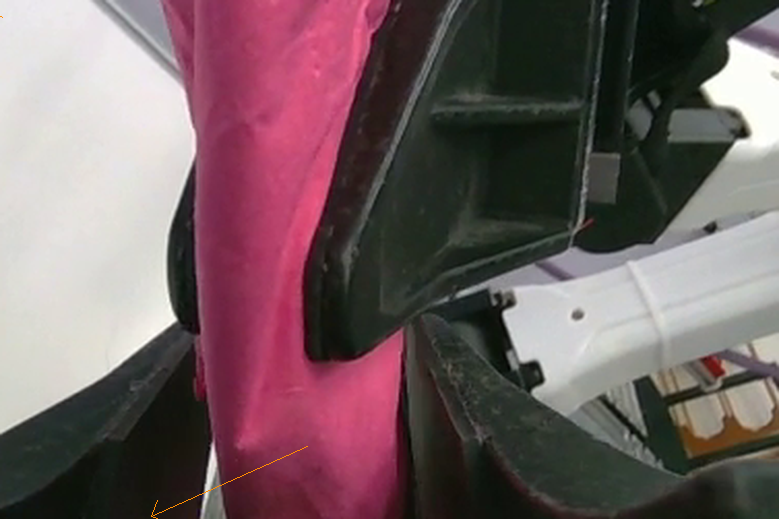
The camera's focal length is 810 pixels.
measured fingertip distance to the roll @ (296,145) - 7.6 cm
